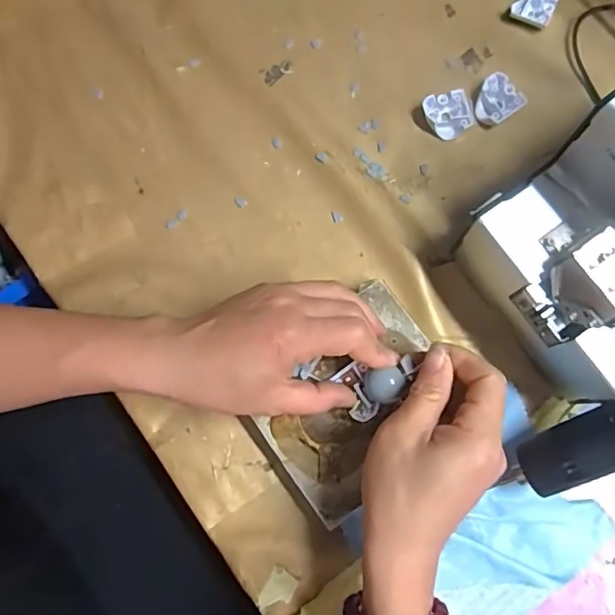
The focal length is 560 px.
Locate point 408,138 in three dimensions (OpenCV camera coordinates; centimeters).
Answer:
(7.5, -12.4, 39.8)

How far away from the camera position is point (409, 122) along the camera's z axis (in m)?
0.40

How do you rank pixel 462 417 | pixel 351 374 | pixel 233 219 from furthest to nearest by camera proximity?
pixel 233 219, pixel 351 374, pixel 462 417

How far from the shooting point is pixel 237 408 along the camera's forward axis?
29.9 cm

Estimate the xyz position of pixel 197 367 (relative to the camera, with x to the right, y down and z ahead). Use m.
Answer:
(-0.055, 0.030, 0.291)

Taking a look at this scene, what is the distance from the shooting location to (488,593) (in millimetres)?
340

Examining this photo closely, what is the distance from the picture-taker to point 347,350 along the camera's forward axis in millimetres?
287

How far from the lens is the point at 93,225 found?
401mm

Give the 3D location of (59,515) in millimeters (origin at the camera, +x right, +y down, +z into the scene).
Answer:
(-176, 148, 420)

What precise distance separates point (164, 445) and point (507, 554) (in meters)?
0.22

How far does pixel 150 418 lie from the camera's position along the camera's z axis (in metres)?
0.37

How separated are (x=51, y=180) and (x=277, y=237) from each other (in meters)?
0.17

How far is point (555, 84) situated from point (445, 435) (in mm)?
300

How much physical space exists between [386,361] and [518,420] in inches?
4.51

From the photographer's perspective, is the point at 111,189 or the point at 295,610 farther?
the point at 111,189

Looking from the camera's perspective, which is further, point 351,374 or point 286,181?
point 286,181

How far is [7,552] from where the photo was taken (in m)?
0.40

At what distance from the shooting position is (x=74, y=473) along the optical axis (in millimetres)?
439

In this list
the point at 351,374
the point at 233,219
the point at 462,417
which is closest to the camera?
the point at 462,417

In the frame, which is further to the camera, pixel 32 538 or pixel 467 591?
pixel 32 538

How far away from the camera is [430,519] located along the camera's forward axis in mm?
261

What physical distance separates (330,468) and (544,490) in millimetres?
124

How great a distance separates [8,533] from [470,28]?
0.50 m
